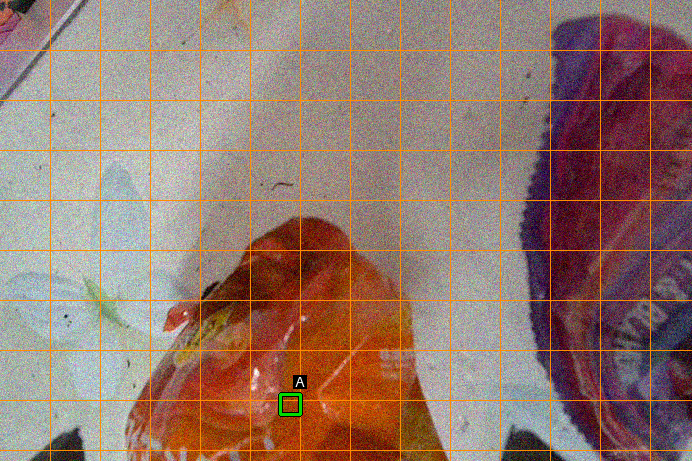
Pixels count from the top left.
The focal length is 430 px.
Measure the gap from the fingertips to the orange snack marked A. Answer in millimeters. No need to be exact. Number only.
12
